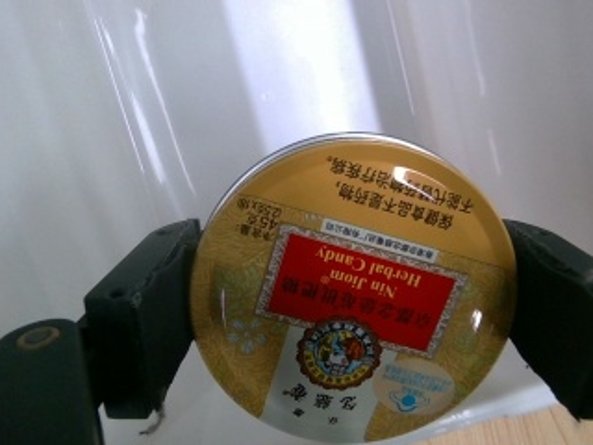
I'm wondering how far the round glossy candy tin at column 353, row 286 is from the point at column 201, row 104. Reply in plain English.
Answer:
The Euclidean distance from the point at column 201, row 104 to the round glossy candy tin at column 353, row 286 measures 16.0 centimeters.
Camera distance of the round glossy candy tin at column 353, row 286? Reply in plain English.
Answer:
The depth of the round glossy candy tin at column 353, row 286 is 8.2 centimeters.
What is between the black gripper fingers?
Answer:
A round gold candy tin
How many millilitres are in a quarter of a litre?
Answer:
250 millilitres
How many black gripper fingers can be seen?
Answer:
Two black gripper fingers can be seen.
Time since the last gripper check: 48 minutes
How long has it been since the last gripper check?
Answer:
It has been 48 minutes since the last gripper check.
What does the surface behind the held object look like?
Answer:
Glossy and white
